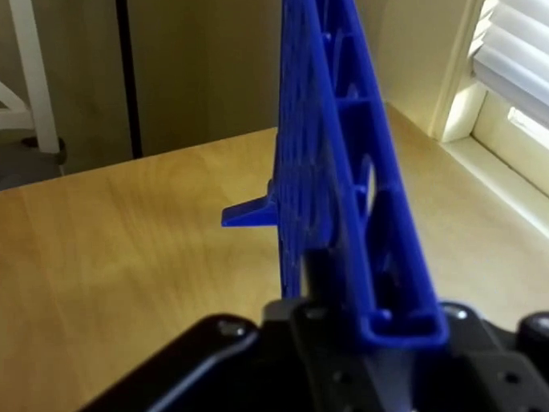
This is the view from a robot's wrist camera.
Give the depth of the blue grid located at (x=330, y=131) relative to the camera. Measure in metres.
0.148 metres
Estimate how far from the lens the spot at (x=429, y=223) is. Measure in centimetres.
53.2 centimetres
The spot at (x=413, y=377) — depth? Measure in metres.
0.109 metres
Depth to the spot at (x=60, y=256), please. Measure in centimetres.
46.1 centimetres
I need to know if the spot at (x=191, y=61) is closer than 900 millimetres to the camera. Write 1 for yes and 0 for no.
0
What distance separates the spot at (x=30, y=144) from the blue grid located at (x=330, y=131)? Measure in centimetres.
100.3 centimetres
